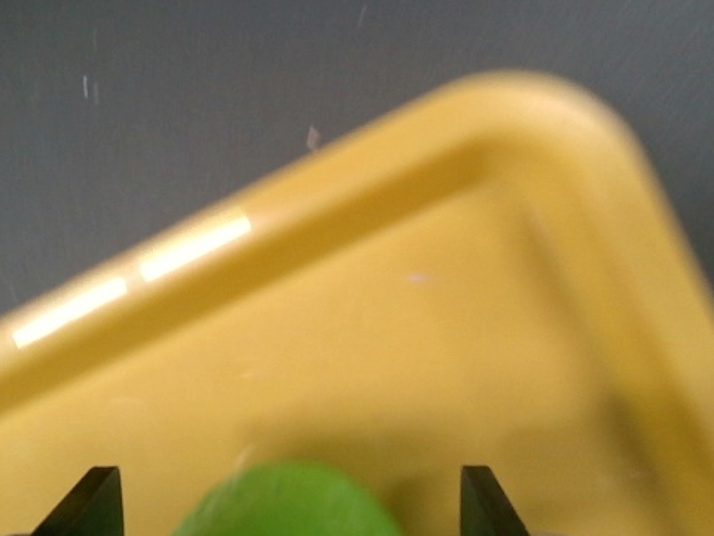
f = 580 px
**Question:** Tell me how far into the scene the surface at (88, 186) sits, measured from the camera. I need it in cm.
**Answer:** Approximately 19.5cm.

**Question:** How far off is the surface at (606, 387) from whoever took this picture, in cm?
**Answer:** Approximately 17.6cm.

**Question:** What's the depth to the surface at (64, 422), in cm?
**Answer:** Approximately 19.6cm.

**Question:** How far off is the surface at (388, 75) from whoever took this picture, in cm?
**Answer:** Approximately 18.4cm.

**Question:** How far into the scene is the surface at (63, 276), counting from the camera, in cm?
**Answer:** Approximately 19.7cm.

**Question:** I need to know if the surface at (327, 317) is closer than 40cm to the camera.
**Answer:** Yes.

